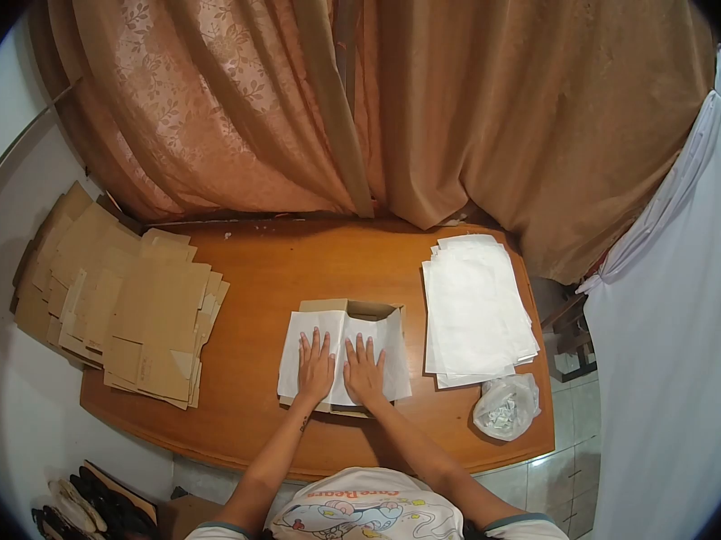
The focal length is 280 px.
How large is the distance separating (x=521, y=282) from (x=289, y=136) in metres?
0.806

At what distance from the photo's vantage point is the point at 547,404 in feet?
1.952

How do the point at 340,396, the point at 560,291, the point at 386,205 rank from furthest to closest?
the point at 560,291 → the point at 386,205 → the point at 340,396

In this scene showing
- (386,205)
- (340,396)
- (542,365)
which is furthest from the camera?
(386,205)

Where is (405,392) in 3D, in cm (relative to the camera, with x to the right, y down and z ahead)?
(9.2, 24.9, 52.3)

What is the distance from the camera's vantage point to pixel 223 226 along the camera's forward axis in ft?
2.941

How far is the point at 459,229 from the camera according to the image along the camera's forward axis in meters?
0.927

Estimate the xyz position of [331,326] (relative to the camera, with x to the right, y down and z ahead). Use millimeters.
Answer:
(-68, 132, 641)

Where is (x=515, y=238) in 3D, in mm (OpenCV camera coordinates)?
(558, -114, 888)

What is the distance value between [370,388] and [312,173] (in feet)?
1.790

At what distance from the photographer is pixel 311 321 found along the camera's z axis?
0.661 metres

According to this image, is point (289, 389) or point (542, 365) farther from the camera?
point (542, 365)

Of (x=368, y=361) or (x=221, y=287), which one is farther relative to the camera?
(x=221, y=287)

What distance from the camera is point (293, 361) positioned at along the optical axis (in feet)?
2.002

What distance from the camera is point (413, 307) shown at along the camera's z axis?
2.509 feet

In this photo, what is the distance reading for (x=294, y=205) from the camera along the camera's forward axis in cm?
86.9

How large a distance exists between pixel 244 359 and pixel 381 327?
0.374 m

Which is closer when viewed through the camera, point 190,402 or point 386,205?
point 190,402

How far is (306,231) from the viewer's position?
895 millimetres

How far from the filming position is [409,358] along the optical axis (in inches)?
27.38

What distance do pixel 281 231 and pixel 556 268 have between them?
1.050 metres

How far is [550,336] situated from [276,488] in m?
1.759

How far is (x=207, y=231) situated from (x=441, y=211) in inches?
31.56
